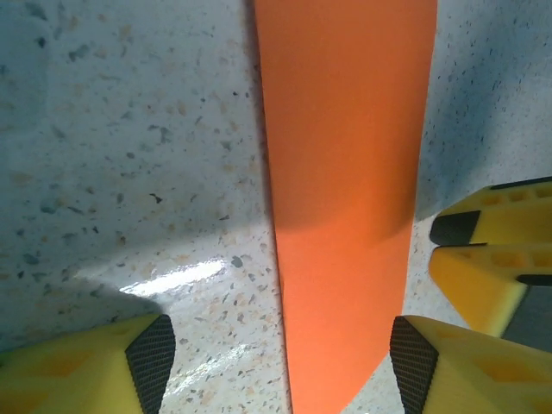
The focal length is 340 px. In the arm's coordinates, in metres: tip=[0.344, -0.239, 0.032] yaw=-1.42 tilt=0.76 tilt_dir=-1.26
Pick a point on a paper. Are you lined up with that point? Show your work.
Paper: pixel (345, 172)
Going straight down, the gripper lands at: (235, 296)
Error right in the image ≈ 0.051 m
Error up in the image ≈ 0.032 m
Image right, in the arm's axes = (cos(yaw), sin(yaw)) = (cos(-1.42), sin(-1.42)) = (0.150, -0.989)
Image up, in the arm's axes = (-sin(yaw), cos(yaw)) = (0.989, 0.150)
Move = error right × image right + error up × image up = 0.051 × (0.150, -0.989) + 0.032 × (0.989, 0.150) = (0.039, -0.046) m
Goal = tip + move = (0.344, -0.239) + (0.039, -0.046) = (0.383, -0.285) m
Distance to move = √(0.039² + (-0.046)²) = 0.060 m
Lined up (within 0.02 m)? 0.060 ≥ 0.02, so no
